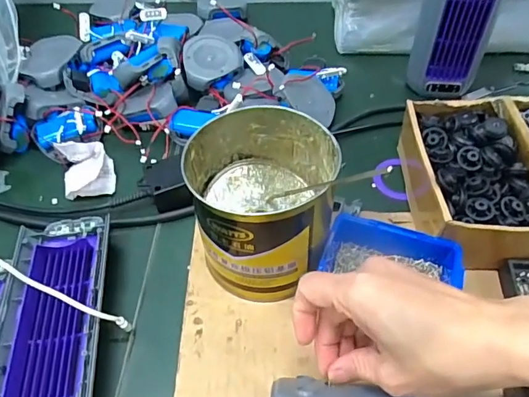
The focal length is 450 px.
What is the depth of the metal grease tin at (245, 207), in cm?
39.3
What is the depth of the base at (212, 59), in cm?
58.4
